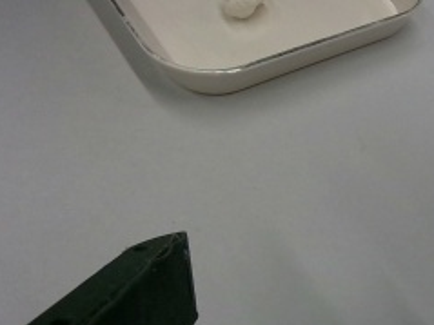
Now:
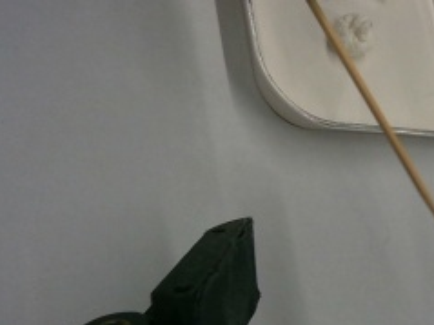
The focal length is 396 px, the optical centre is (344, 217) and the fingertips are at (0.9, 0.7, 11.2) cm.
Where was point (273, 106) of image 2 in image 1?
[187, 86]
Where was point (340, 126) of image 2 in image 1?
[251, 64]
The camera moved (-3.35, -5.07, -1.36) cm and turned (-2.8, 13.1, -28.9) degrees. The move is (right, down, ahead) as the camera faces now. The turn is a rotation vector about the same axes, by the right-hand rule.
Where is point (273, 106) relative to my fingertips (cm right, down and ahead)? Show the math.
Same point in image 1: (187, 86)
Lens distortion: small
With the camera's turn undone = (187, 86) rotated by (2.8, -13.1, 28.9) degrees = (173, -42)
Shift in y = -42 - 106 = -148 px
Pixels from centre = -42 - 217 = -259 px
Depth = (focal length * move down - pixels from centre * move ahead) / shift = (396 * (-5.07) - (-259) * (-1.36)) / (-148) = (-2007.72 - 352.24) / (-148) = -2359.96 / (-148) = 15.9 cm
Right of the camera = (x - centre x) * depth / focal length = (273 - 344) * 15.9 / 396 = -2.9 cm
Down from the camera = (y - centre y) * depth / focal length = (106 - 217) * 15.9 / 396 = -4.5 cm
Offset = (right, down, depth) - fingertips = (-2.9, -4.5, 15.9) - (0.9, 0.7, 11.2) = (-3.8, -5.2, 4.7) cm
If I closed now, would that point be between the fingertips? no
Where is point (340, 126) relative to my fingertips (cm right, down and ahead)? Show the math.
Same point in image 1: (251, 64)
Lens distortion: small
With the camera's turn undone = (251, 64) rotated by (2.8, -13.1, 28.9) degrees = (251, -20)
Shift in y = -20 - 126 = -146 px
Pixels from centre = -20 - 217 = -237 px
Depth = (focal length * move down - pixels from centre * move ahead) / shift = (396 * (-5.07) - (-237) * (-1.36)) / (-146) = (-2007.72 - 322.32) / (-146) = -2330.04 / (-146) = 16.0 cm
Right of the camera = (x - centre x) * depth / focal length = (340 - 344) * 16.0 / 396 = -0.2 cm
Down from the camera = (y - centre y) * depth / focal length = (126 - 217) * 16.0 / 396 = -3.7 cm
Offset = (right, down, depth) - fingertips = (-0.2, -3.7, 16.0) - (0.9, 0.7, 11.2) = (-1.1, -4.4, 4.8) cm
If I closed now, would that point be between the fingertips? no
